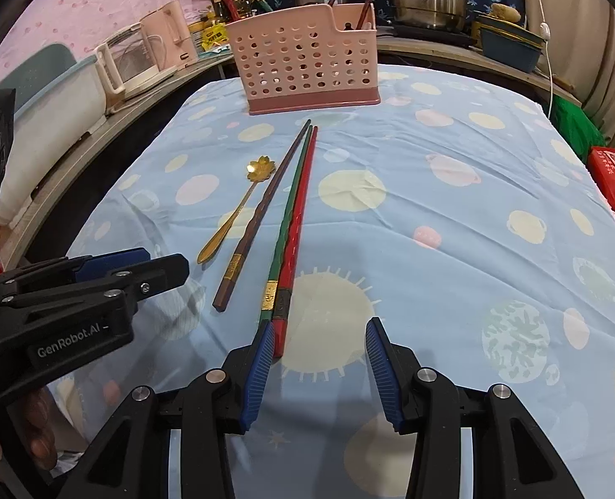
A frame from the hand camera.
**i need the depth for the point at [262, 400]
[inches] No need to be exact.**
5in

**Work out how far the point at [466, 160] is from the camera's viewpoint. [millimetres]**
201mm

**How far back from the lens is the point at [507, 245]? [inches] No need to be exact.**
6in

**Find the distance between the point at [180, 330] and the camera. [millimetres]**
148mm

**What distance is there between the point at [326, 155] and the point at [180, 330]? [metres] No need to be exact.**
0.19m

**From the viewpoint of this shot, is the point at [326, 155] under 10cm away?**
no

